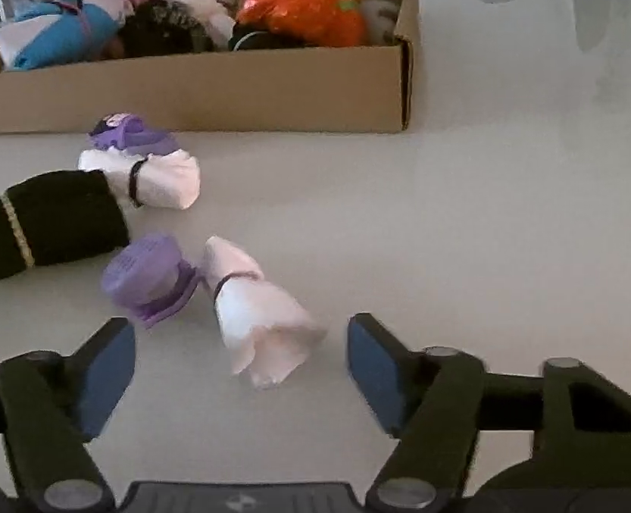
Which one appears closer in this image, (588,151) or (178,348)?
(178,348)

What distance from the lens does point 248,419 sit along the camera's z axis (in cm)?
15.5

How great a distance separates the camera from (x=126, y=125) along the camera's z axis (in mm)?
252

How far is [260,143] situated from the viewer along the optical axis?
0.924ft

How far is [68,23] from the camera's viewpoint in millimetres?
297

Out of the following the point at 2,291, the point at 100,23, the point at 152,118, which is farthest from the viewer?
the point at 100,23

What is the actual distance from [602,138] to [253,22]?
19.5 centimetres

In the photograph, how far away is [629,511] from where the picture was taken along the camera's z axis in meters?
0.053

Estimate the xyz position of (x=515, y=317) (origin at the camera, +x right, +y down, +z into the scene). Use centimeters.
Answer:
(6.5, 2.1, 17.5)

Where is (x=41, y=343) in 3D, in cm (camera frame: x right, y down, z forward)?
(-9.6, 3.3, 18.2)

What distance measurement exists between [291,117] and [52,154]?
0.477ft

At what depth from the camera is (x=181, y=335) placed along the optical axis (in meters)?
0.182

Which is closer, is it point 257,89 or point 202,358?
point 202,358

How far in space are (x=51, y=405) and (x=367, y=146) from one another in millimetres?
218

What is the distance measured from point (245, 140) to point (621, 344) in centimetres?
20.6

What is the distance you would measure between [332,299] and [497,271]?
2.35 inches

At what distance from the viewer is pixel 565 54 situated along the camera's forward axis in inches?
13.85

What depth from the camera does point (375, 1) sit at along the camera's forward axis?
1.092 feet

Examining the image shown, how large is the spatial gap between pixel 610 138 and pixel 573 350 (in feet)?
0.482

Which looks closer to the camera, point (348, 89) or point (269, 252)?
point (269, 252)

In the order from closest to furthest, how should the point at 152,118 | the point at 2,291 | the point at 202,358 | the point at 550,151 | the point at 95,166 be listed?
the point at 202,358 < the point at 2,291 < the point at 95,166 < the point at 550,151 < the point at 152,118

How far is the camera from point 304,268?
0.205 meters

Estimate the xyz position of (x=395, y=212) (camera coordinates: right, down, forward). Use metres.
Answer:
(0.033, -0.017, 0.226)
